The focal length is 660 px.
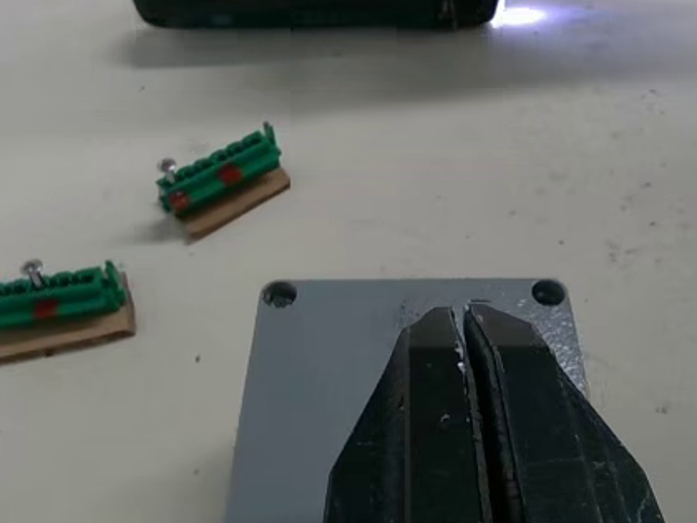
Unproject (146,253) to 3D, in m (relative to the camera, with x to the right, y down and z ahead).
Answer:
(-0.071, -0.003, 0.235)

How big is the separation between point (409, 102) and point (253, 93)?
0.07 m

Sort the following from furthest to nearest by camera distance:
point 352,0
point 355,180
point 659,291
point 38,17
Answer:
point 38,17, point 352,0, point 355,180, point 659,291

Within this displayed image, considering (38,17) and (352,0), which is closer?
(352,0)

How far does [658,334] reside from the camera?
198 mm

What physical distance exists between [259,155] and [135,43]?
12.4 cm

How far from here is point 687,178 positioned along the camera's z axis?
24.3cm

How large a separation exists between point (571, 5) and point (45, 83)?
25.9 centimetres

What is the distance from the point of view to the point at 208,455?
0.602 feet

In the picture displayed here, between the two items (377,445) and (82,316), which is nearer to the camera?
(377,445)

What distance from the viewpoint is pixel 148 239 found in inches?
9.41

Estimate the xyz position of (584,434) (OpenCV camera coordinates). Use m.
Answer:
(0.024, 0.018, 0.065)

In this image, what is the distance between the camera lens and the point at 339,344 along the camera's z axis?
0.14 metres

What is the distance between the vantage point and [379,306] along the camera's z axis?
14.1cm

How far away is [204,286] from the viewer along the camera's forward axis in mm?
223

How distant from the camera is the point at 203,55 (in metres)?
0.31

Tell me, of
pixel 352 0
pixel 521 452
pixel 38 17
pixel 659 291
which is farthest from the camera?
pixel 38 17

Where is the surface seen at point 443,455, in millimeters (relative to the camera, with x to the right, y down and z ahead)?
(9, 19, 63)

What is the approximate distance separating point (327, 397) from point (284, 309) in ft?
0.08

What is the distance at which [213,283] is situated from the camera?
0.22m

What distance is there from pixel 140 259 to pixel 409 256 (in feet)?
0.31

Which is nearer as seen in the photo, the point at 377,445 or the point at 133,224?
the point at 377,445

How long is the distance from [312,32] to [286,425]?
23.9cm
